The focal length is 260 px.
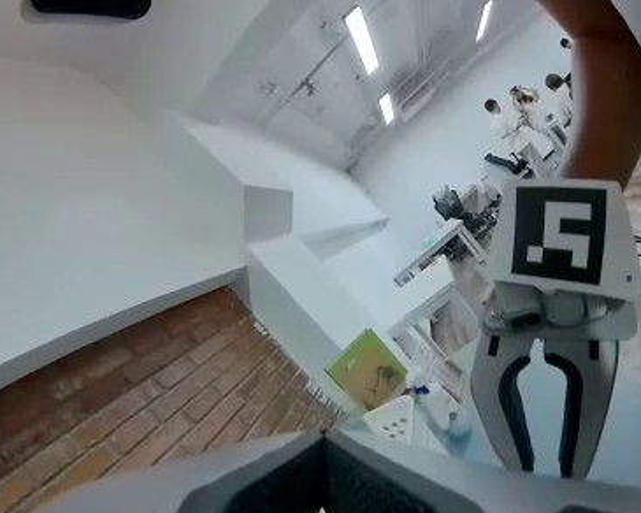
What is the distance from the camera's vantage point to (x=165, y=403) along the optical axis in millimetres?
513

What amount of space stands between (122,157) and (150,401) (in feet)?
2.913

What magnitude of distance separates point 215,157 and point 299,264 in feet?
1.689

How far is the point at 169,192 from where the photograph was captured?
936 mm

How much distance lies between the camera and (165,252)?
2.338ft

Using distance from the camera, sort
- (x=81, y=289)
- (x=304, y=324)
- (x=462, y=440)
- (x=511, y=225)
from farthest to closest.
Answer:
(x=304, y=324) > (x=81, y=289) > (x=462, y=440) > (x=511, y=225)

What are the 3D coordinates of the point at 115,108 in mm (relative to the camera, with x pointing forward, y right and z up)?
(1082, -1005, 784)

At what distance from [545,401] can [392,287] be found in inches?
92.97

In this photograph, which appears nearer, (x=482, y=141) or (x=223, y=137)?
(x=223, y=137)

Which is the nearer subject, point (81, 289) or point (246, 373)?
point (81, 289)

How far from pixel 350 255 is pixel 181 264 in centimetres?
184.1

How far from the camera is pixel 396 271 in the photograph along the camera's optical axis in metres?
3.291

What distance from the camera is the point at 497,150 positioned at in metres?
4.358

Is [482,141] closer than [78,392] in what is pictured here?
No

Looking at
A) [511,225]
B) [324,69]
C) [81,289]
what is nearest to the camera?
[511,225]

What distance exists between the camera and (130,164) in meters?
0.878

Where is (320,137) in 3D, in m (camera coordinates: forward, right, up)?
(4.084, 0.002, 1.857)

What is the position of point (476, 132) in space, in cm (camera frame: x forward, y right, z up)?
(456.2, 292.7, 244.5)

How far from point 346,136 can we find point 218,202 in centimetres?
443.8

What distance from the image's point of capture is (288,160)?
2.661 metres

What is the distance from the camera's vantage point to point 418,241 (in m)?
5.056

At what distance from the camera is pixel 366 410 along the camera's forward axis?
0.549 metres

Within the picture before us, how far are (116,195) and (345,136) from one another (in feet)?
15.146
